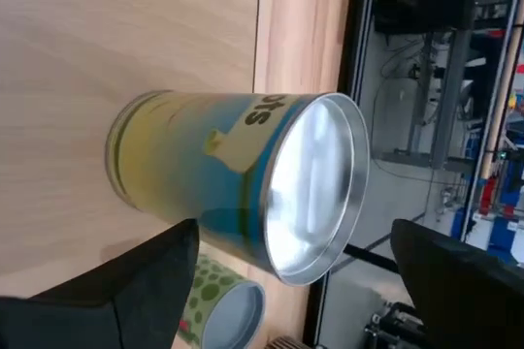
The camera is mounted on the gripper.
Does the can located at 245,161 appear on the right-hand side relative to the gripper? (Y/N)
N.
